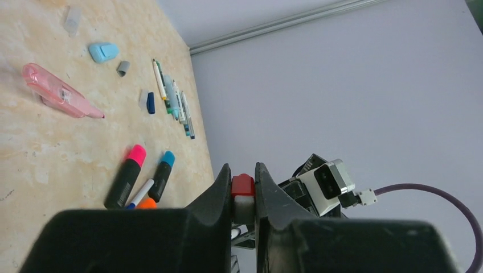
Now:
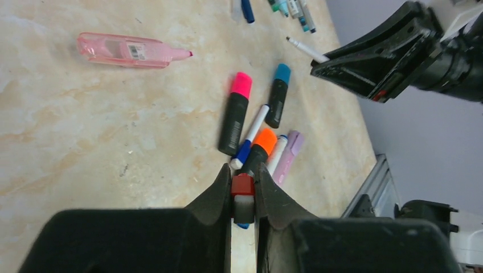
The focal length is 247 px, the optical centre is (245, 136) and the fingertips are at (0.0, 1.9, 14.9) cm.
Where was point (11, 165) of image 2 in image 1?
out of view
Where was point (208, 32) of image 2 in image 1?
[118, 107]
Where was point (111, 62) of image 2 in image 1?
[42, 94]
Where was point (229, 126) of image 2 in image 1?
[121, 185]
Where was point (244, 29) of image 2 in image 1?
[145, 116]
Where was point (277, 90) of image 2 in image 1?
[162, 170]
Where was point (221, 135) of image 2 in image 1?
[110, 192]
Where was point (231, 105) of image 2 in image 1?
[126, 169]
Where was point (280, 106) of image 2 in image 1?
[163, 183]
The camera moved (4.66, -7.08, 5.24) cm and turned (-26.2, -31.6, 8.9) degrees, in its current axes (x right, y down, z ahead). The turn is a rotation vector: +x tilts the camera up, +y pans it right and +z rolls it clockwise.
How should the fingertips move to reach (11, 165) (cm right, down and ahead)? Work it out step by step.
Same point in image 1: out of view, so can't triangulate
Depth by eye: about 15.8 cm
Right of the camera: about -15.2 cm
Down from the camera: about 1.9 cm
Offset = (right, down, depth) - fingertips = (-15.2, 1.9, 15.8) - (0.0, 1.9, 14.9) = (-15.2, 0.0, 0.9) cm
Between the fingers? no
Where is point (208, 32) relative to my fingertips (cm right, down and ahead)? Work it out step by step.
Same point in image 1: (118, 107)
Lens distortion: small
Without the rotation = (118, 107) rotated by (26.2, 31.6, -8.9) degrees = (246, -2)
Shift in x = 246 - 208 = 38 px
Pixels from centre = 246 - 245 = 1 px
Depth = (focal length * move right - pixels from centre * move ahead) / shift = (247 * 4.66 - 1 * 5.24) / 38 = (1151.02 - 5.24) / 38 = 1145.78 / 38 = 30.2 cm
Right of the camera: about -4.6 cm
Down from the camera: about -12.9 cm
Offset = (right, down, depth) - fingertips = (-4.6, -12.9, 30.2) - (0.0, 1.9, 14.9) = (-4.6, -14.8, 15.3) cm
Between the fingers? no
